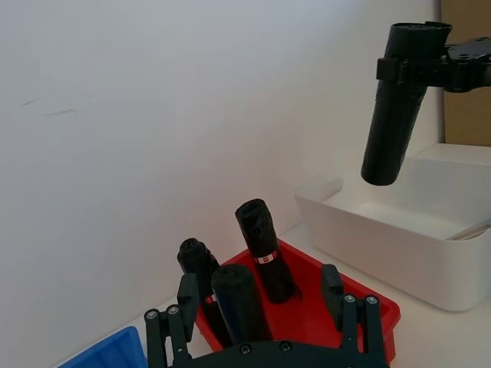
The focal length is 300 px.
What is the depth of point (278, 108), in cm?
57.8
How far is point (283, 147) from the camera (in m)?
0.599
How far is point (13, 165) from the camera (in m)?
0.392
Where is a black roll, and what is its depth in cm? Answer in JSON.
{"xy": [253, 215], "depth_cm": 39.1}
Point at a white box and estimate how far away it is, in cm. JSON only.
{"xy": [389, 231], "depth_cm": 37.1}
